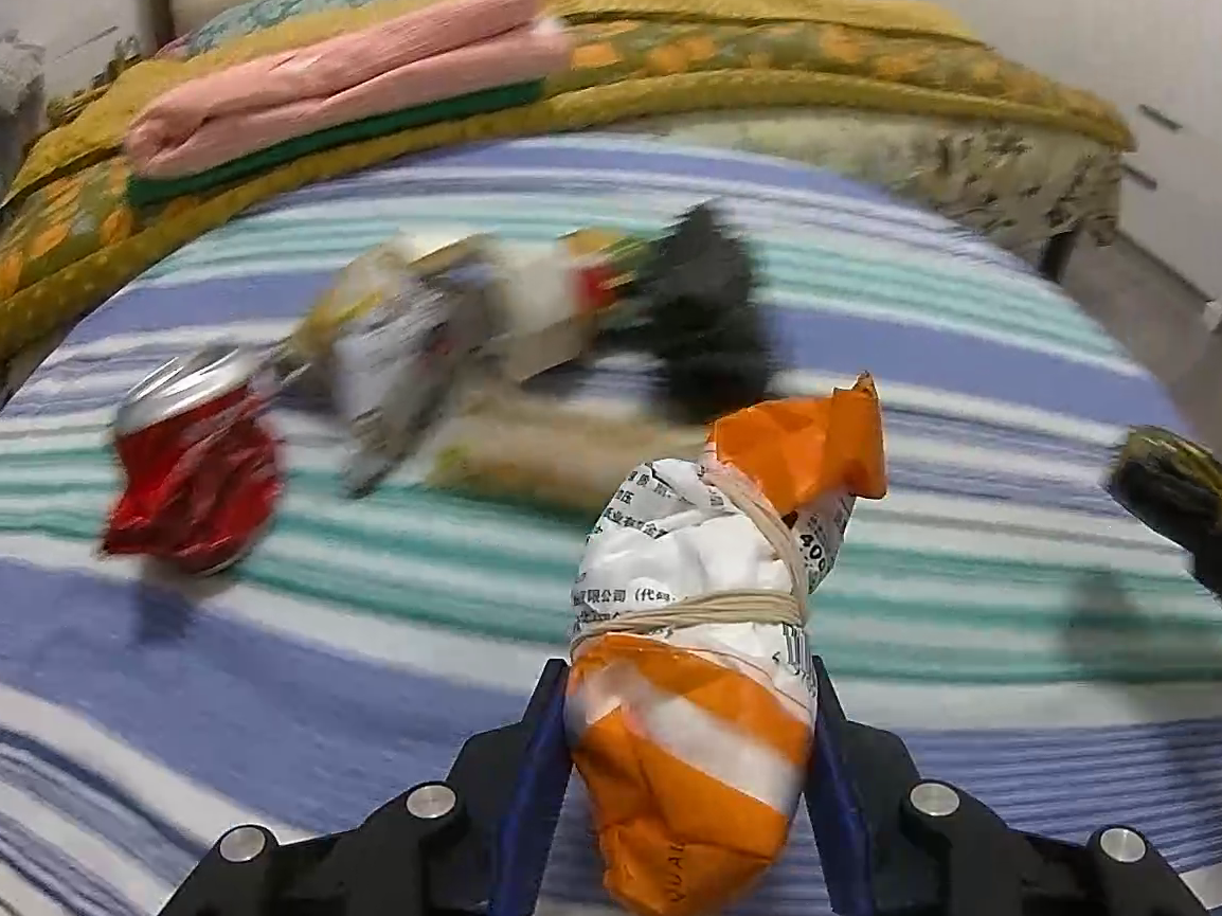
Prompt: With the gripper opened to 18 mm, will the orange-and-white wrapper at (x=689, y=724) fit between the fingers? Return a boolean.
Response: false

Prompt: The orange-and-white wrapper at (x=689, y=724) vs the crushed red can at (x=196, y=448), which is nearer the lens?
Response: orange-and-white wrapper

